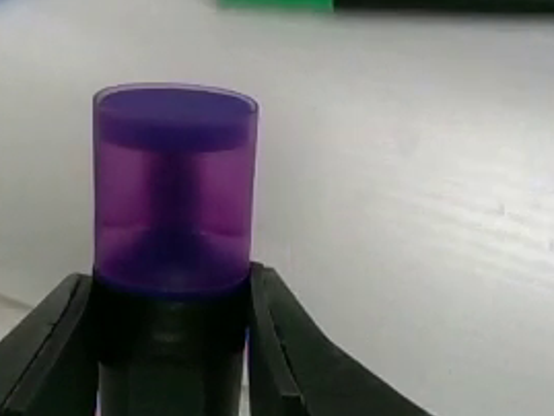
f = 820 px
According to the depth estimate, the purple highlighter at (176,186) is 12.1 centimeters from the camera.
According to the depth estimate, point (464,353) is 24.9 centimeters from the camera.
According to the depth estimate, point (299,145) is 24.0 centimeters from the camera.
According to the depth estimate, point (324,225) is 24.6 centimeters from the camera.
